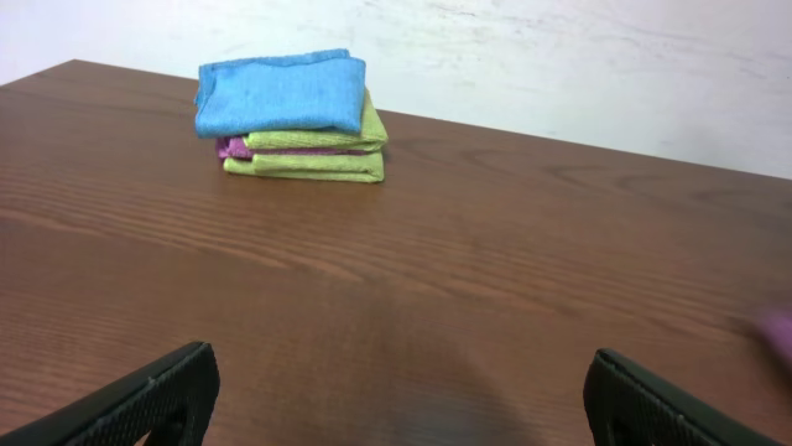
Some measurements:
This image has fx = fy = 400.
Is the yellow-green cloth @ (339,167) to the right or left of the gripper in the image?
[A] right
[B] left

[B] left

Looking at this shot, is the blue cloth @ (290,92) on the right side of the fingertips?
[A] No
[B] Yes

[A] No

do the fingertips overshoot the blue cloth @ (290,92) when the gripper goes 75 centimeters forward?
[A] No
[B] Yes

[B] Yes

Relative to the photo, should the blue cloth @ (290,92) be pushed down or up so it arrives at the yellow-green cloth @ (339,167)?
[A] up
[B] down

[B] down

